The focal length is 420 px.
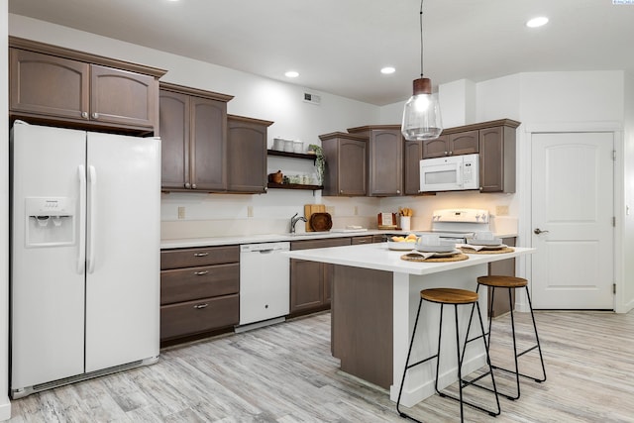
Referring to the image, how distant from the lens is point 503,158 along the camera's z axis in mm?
4609

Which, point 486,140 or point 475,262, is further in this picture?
point 486,140

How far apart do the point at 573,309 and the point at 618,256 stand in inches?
30.8

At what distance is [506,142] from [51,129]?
4.33 metres

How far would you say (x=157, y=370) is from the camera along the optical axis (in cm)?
305

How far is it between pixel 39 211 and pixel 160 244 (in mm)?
985

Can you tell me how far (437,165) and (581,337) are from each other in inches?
92.1

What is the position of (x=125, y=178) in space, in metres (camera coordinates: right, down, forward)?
(-1.37, -0.23, 2.97)

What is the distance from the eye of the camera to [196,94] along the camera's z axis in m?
3.85

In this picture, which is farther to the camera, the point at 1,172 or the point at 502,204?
the point at 502,204

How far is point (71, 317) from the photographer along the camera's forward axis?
2.76 meters

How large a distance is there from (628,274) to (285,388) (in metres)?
4.34

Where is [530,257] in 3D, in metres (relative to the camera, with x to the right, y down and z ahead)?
(2.47, 0.53, 4.81)

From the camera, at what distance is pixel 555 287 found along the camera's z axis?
479 cm

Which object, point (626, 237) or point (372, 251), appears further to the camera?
point (626, 237)

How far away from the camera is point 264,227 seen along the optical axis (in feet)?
15.8

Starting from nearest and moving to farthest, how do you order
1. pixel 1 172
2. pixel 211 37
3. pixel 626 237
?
pixel 1 172
pixel 211 37
pixel 626 237

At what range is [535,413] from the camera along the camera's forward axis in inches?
93.6

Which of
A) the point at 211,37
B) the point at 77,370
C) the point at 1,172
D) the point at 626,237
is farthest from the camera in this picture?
the point at 626,237

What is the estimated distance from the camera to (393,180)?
5488 millimetres

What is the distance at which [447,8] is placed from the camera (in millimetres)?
3221

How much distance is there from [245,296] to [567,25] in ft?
12.2

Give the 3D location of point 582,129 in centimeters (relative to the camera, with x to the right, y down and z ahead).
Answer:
(302, -93, 472)
